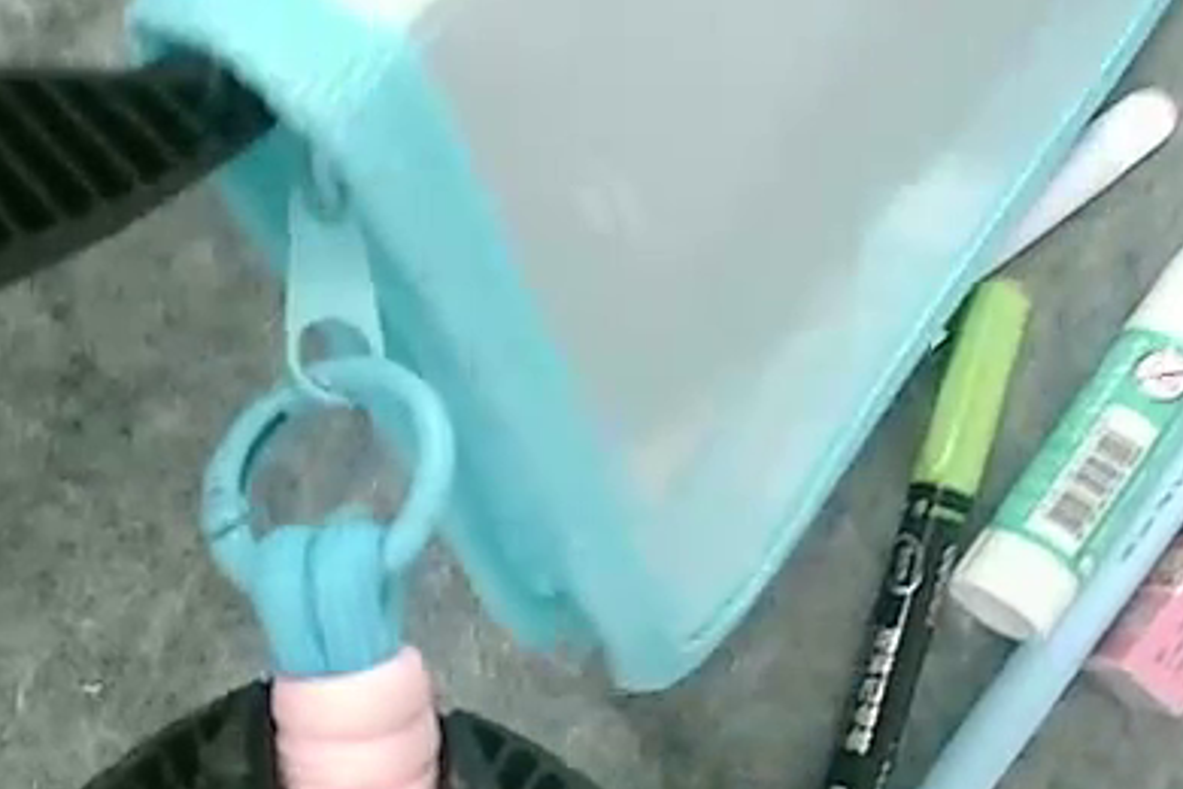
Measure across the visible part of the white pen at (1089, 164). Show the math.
Actual size ≈ 4.0 cm
Opposite edges: (1017, 222), (1173, 97)
Size in pixels = √((1173 - 1017)² + (222 - 97)²) = 200 px
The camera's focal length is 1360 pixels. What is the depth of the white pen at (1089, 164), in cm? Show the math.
Depth = focal length · actual size / size in pixels = 1360 · 4.0 / 200 = 27.2 cm
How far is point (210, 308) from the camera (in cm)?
23.8
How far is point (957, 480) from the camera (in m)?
0.256
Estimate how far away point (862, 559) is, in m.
0.258
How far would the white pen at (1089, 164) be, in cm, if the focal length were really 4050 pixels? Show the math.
Depth = focal length · actual size / size in pixels = 4050 · 4.0 / 200 = 81.0 cm
